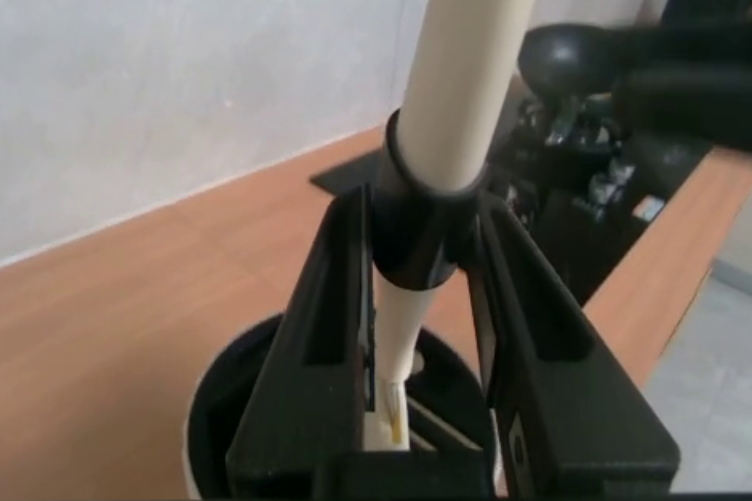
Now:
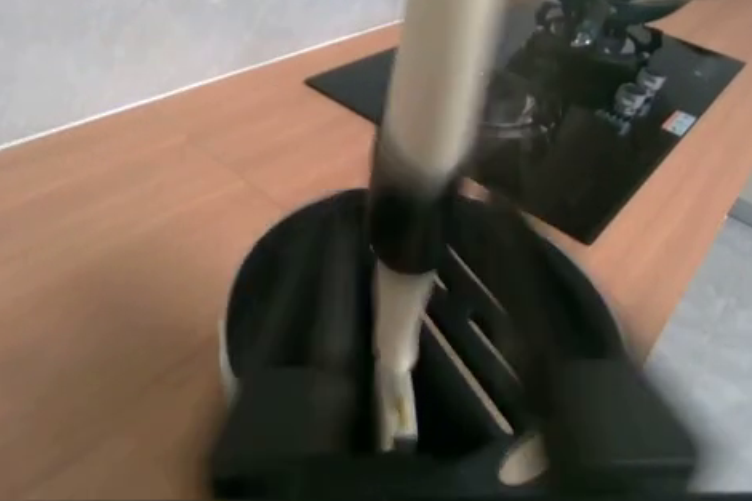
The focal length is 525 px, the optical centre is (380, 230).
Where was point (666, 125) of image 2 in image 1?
[636, 211]
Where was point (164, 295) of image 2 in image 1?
[183, 384]
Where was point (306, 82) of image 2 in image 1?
[310, 179]
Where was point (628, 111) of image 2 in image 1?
[601, 199]
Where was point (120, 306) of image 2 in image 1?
[145, 395]
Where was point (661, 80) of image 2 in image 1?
[631, 169]
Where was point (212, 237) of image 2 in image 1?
[225, 328]
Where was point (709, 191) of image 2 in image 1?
[676, 274]
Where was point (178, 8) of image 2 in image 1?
[197, 121]
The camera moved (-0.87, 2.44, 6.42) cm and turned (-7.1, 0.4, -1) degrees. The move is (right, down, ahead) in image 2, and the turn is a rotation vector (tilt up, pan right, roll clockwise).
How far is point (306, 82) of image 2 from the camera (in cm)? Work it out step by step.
In image 1: (310, 179)
Lens distortion: small
Corrected for the turn = (310, 179) rotated by (7.1, -0.4, 1) degrees = (306, 111)
Shift in y = 111 - 82 = 29 px
Pixels from centre = 111 - 230 = -119 px
Depth = (focal length · move down - pixels from centre · move ahead) / shift = (525 · 2.44 - (-119) · 6.42) / 29 = (1281 - (-763.98)) / 29 = 2044.98 / 29 = 70.5 cm
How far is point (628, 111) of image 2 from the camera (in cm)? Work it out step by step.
In image 1: (601, 199)
Lens distortion: small
Corrected for the turn = (601, 199) rotated by (7.1, -0.4, 1) degrees = (601, 137)
Shift in x = 601 - 628 = -27 px
Pixels from centre = 601 - 380 = 221 px
Depth = (focal length · move right - pixels from centre · move ahead) / shift = (525 · (-0.87) - 221 · 6.42) / (-27) = (-456.75 - 1418.82) / (-27) = -1875.57 / (-27) = 69.5 cm
